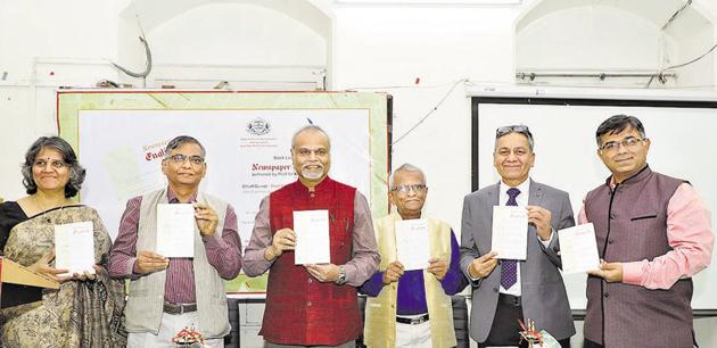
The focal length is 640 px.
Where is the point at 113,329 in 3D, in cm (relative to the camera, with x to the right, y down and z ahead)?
(-127, 80, 334)

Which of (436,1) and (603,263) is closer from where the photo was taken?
(603,263)

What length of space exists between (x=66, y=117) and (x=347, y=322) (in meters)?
2.81

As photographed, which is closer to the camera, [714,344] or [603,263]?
[603,263]

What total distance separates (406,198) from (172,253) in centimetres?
119

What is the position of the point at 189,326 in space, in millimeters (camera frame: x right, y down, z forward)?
(-796, 721, 3033)

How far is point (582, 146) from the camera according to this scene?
17.1ft

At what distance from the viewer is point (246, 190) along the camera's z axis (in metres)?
4.73

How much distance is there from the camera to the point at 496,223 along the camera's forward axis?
310 cm

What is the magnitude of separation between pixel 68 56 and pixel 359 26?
2326mm

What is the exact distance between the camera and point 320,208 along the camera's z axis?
10.3ft

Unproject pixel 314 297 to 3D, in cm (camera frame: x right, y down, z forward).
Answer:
(-21, 58, 303)

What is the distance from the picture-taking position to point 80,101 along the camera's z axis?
465cm

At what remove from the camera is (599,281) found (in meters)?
3.02

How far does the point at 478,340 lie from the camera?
3191 mm

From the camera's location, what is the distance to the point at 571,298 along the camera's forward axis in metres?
5.16

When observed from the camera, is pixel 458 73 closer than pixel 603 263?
No

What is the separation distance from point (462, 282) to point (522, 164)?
0.70m

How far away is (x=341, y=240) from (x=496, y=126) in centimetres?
247

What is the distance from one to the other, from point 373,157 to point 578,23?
2606mm

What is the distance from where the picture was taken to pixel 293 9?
5629 millimetres
